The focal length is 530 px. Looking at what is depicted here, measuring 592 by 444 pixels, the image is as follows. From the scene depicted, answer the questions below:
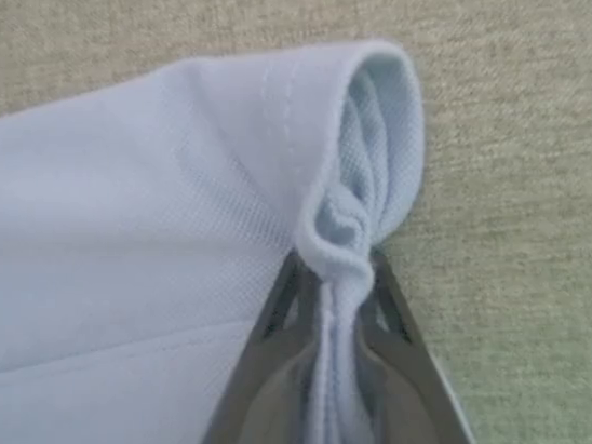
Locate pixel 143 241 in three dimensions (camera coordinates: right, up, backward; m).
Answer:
(-0.029, -0.004, -0.103)

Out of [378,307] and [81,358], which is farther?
[81,358]

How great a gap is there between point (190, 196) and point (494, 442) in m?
0.068

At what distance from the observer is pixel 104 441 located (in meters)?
0.103

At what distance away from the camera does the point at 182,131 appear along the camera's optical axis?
0.102 meters

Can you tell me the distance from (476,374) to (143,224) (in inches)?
2.59

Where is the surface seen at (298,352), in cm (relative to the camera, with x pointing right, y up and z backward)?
(0.1, -1.9, -7.7)

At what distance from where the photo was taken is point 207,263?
0.100 meters

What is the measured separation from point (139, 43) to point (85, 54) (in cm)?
1.2

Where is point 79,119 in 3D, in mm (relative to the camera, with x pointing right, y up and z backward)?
(-43, 21, -108)

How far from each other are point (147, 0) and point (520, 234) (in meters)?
0.085

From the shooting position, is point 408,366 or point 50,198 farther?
point 50,198

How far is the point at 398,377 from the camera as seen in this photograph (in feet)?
0.235

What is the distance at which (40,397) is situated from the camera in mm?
106

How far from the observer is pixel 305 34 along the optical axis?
0.100m

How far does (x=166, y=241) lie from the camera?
102 millimetres

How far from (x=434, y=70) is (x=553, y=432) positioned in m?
0.064

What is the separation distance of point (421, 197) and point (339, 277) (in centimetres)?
2.1

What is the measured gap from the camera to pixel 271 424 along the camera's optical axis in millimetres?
67

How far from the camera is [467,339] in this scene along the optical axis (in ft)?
0.294
